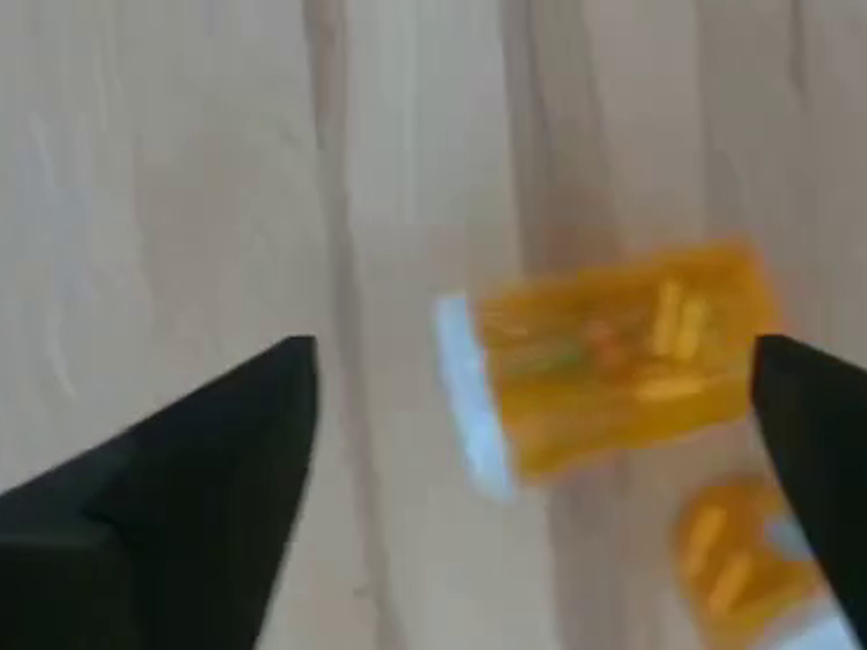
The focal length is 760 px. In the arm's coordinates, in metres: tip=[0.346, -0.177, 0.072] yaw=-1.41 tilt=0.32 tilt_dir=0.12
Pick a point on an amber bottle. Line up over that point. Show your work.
Amber bottle: pixel (606, 363)
Going straight down, the gripper lands at: (511, 313)
Gap right in the image ~ 0.021 m
Gap up in the image ~ -0.012 m
Image right, in the arm's axes = (cos(yaw), sin(yaw)) = (cos(-1.41), sin(-1.41)) = (0.160, -0.987)
Image up, in the arm's axes = (-sin(yaw), cos(yaw)) = (0.987, 0.160)
Move = gap right * image right + gap up * image up = 0.021 * (0.160, -0.987) + (-0.012) * (0.987, 0.160) = (-0.008, -0.023) m
New position = tip + move = (0.346, -0.177) + (-0.008, -0.023) = (0.338, -0.200) m
Length of the move = sqrt((-0.008)**2 + (-0.023)**2) = 0.024 m
Lined up already (within 0.02 m)? 0.024 >= 0.02, so no
